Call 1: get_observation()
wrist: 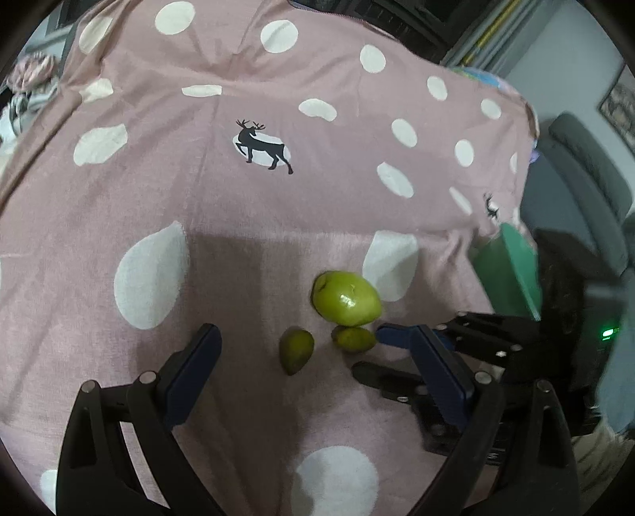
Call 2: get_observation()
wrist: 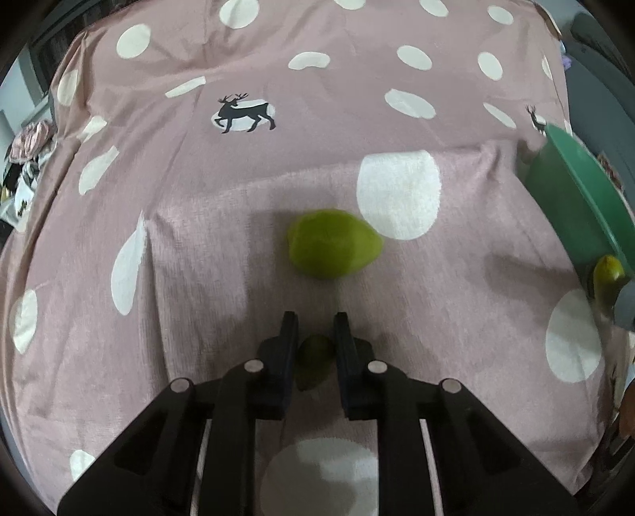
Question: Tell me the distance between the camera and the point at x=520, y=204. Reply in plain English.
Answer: Somewhere near 141 mm.

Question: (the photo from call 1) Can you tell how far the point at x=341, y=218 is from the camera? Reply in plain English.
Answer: Estimated at 228 mm.

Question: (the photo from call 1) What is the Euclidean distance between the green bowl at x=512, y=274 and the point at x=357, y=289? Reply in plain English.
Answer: 195 mm or so.

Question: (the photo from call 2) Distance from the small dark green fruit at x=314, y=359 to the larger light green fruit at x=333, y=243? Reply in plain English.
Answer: Just about 59 mm.

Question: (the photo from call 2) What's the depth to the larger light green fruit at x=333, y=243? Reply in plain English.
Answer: I'd say 115 mm.

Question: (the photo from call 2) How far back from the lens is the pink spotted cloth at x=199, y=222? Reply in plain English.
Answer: I'd estimate 127 mm.

